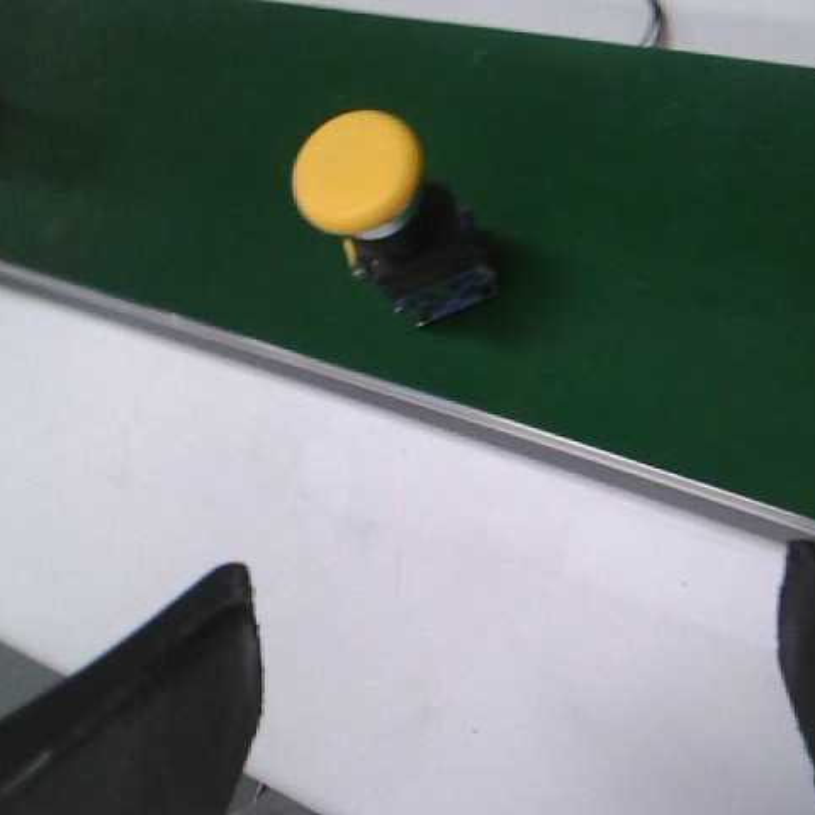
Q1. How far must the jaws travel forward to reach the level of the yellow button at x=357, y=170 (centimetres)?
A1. 12.4 centimetres along the approach axis.

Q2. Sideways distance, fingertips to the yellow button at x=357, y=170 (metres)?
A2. 0.041 metres left, approximately.

